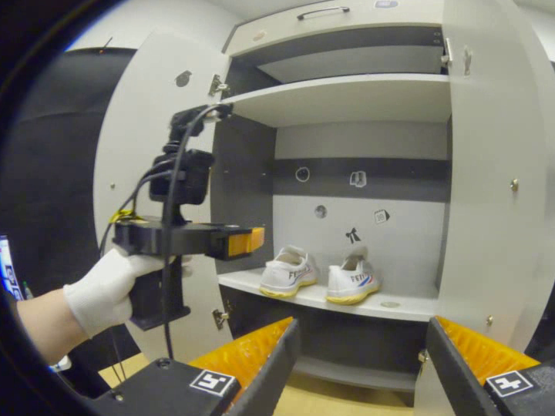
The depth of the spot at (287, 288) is 16.8 inches.
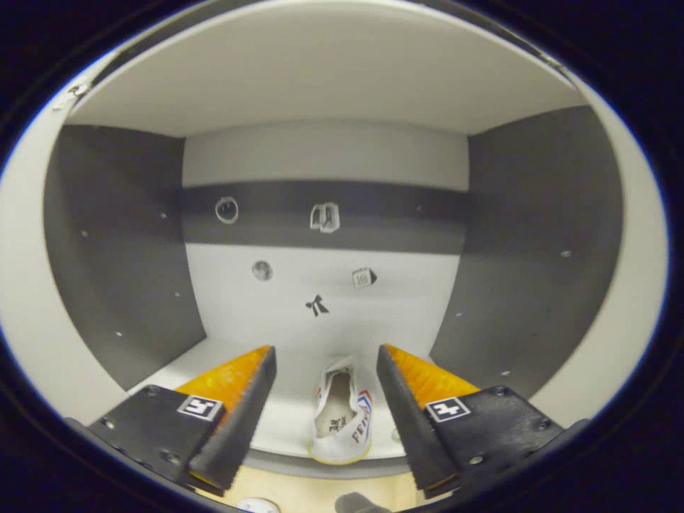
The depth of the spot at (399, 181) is 12.8 inches.
